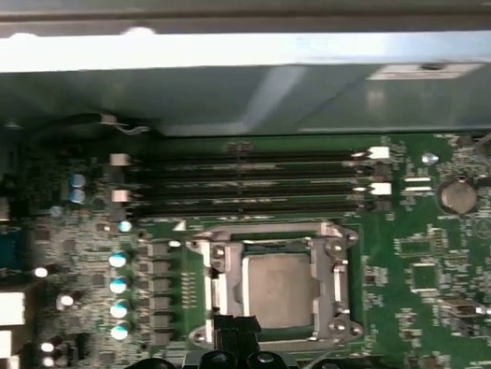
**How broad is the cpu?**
3.8 cm.

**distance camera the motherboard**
22.5 cm.

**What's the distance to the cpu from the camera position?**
21.3 cm.

